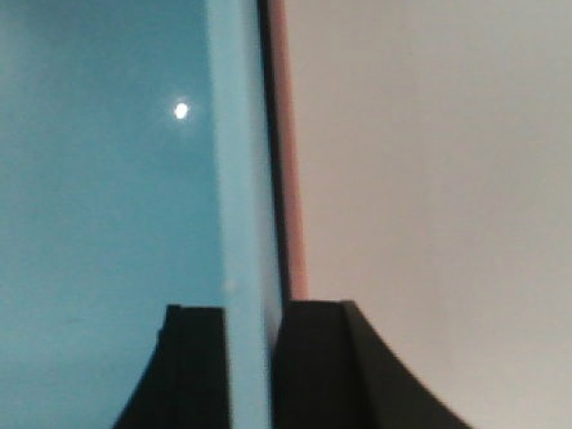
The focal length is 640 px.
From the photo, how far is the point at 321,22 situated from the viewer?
22.5 centimetres

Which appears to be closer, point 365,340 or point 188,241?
point 365,340

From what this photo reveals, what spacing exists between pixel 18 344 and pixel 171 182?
69 millimetres

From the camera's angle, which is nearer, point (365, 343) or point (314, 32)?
point (365, 343)

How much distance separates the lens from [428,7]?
8.76 inches

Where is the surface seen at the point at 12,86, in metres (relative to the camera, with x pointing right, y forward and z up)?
(-0.085, 0.195, 0.040)

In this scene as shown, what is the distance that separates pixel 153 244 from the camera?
0.683 feet

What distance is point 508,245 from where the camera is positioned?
227mm

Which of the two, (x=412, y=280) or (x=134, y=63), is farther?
(x=412, y=280)

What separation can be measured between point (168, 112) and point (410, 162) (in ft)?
0.284

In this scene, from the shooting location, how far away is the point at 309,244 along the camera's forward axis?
0.231 m

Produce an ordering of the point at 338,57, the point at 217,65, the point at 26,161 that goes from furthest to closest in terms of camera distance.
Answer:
the point at 338,57 > the point at 26,161 > the point at 217,65

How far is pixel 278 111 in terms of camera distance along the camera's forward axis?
0.235 m

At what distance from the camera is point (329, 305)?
0.110 m

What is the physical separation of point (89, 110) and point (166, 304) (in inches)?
2.64

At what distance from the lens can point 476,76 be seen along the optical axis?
22.3 centimetres

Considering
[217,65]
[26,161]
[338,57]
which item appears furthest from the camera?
[338,57]

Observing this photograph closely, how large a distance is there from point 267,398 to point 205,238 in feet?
0.421

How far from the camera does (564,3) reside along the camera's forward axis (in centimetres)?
22.0

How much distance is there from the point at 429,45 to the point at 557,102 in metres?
0.048

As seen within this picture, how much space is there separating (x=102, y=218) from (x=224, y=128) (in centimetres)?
12.7

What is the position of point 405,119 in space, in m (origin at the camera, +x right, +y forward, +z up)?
(0.042, 0.226, 0.034)

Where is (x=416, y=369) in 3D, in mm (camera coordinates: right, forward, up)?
(46, 232, -55)
